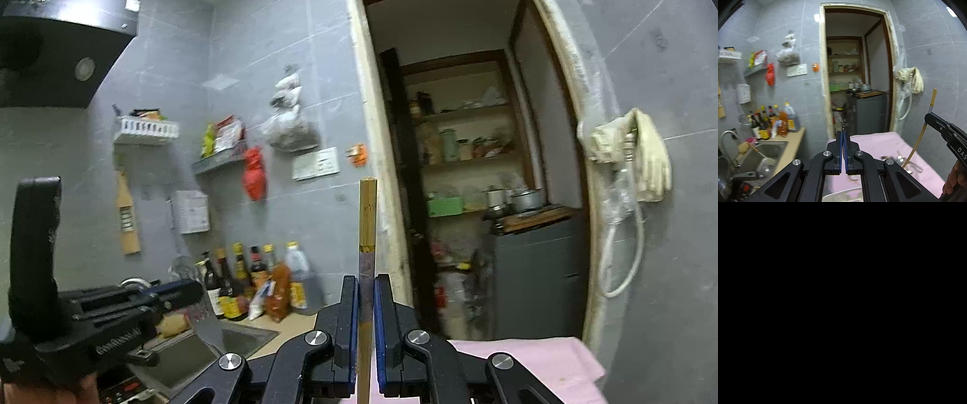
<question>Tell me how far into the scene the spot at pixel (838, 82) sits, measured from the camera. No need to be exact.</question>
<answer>7 feet</answer>
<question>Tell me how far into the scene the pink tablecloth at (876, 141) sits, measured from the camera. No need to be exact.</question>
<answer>2 feet</answer>
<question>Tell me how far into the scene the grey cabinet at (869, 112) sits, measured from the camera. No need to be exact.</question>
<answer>4 feet</answer>
